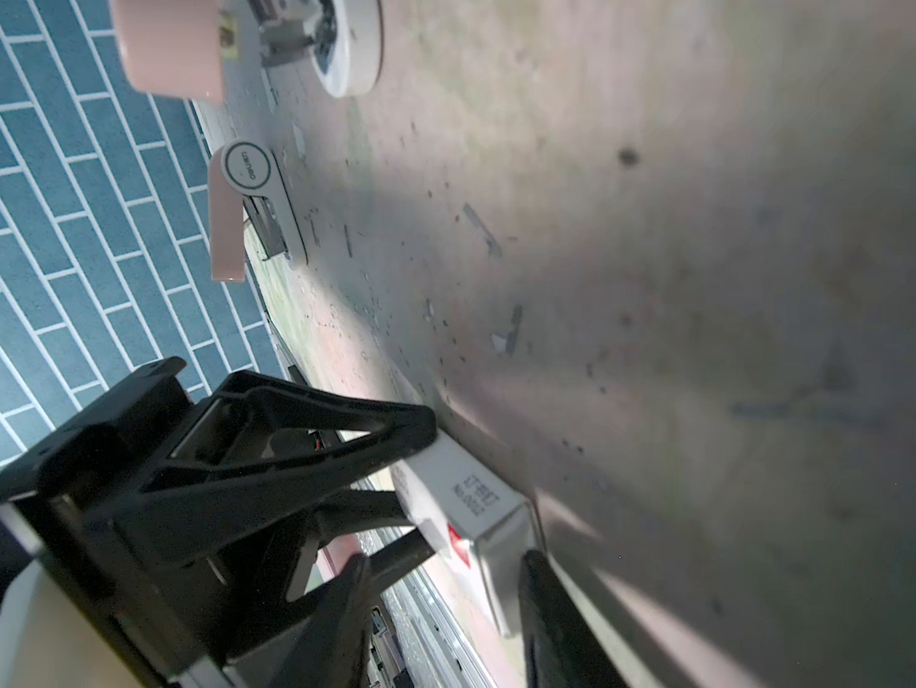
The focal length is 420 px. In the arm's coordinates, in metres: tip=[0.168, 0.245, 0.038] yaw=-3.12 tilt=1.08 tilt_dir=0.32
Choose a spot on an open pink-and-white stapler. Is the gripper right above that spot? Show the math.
Open pink-and-white stapler: at (254, 205)
Spot straight below the gripper: (524, 515)
Offset right in the picture ≈ -0.198 m
Offset up in the picture ≈ 0.000 m
Picture right, in the arm's axes = (cos(yaw), sin(yaw)) = (cos(-3.12), sin(-3.12)) = (-1.000, -0.022)
Picture up, in the arm's axes = (-sin(yaw), cos(yaw)) = (0.022, -1.000)
Move = offset right × picture right + offset up × picture up = -0.198 × (-1.000, -0.022) + 0.000 × (0.022, -1.000) = (0.198, 0.004) m
New position = tip + move = (0.168, 0.245) + (0.198, 0.004) = (0.366, 0.249) m
Distance to move = √(0.198² + 0.004²) = 0.198 m
Lined up (within 0.02 m)? 0.198 ≥ 0.02, so no
